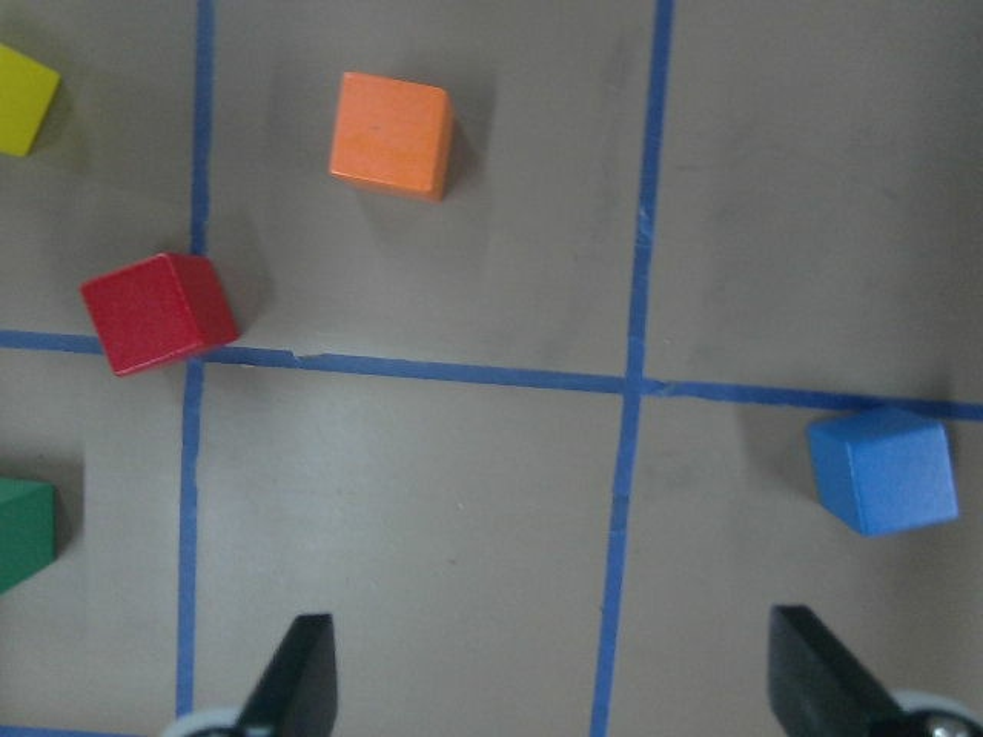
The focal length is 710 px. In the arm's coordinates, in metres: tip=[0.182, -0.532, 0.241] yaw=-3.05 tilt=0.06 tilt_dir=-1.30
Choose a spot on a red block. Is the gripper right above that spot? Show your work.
Red block: at (158, 310)
Spot straight below the gripper: (522, 449)
Gap right in the image ≈ -0.177 m
Gap up in the image ≈ 0.080 m
Image right, in the arm's axes = (cos(yaw), sin(yaw)) = (cos(-3.05), sin(-3.05)) = (-0.996, -0.091)
Image up, in the arm's axes = (-sin(yaw), cos(yaw)) = (0.091, -0.996)
Move = gap right × image right + gap up × image up = -0.177 × (-0.996, -0.091) + 0.080 × (0.091, -0.996) = (0.184, -0.064) m
Goal = tip + move = (0.182, -0.532) + (0.184, -0.064) = (0.366, -0.596) m
Distance to move = √(0.184² + (-0.064)²) = 0.195 m
Lined up (within 0.02 m)? 0.195 ≥ 0.02, so no
